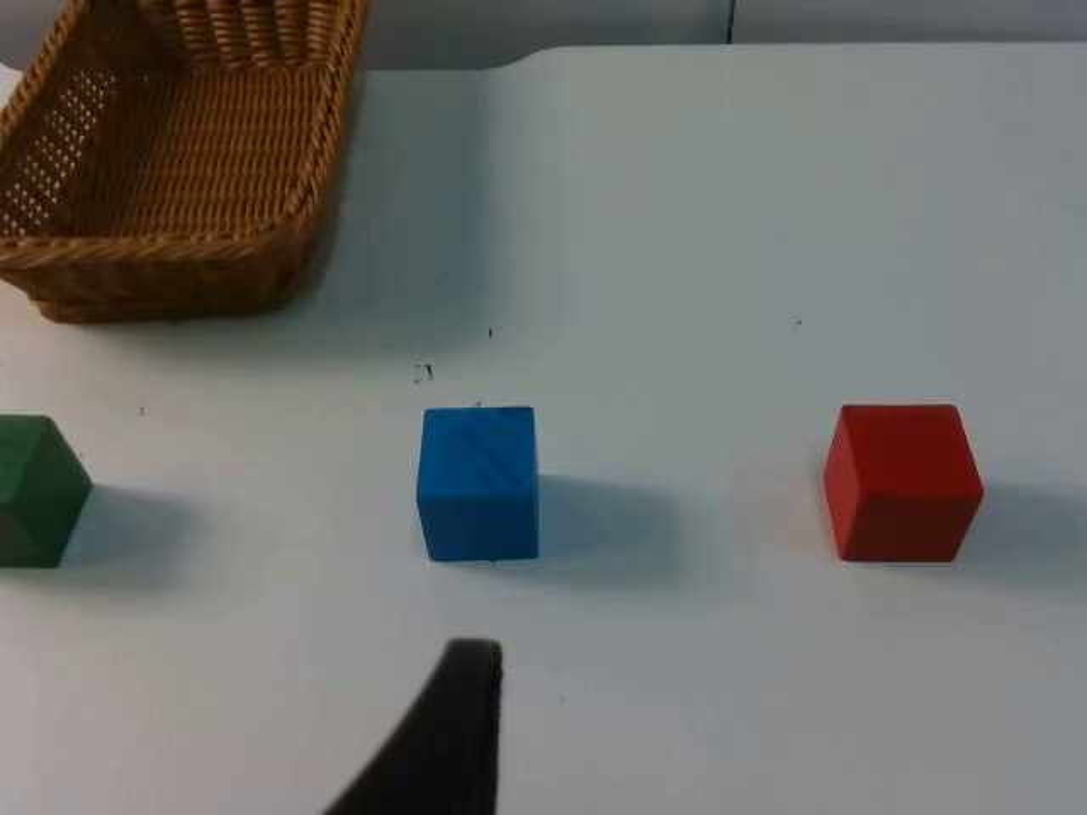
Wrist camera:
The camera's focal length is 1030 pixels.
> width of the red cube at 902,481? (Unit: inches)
2.7 inches
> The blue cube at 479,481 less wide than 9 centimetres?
yes
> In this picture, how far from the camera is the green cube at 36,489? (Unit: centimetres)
45.0 centimetres
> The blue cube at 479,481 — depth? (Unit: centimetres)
42.9 centimetres
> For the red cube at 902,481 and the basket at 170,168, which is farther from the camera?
the basket
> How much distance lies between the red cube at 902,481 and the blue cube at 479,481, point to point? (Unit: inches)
6.8 inches
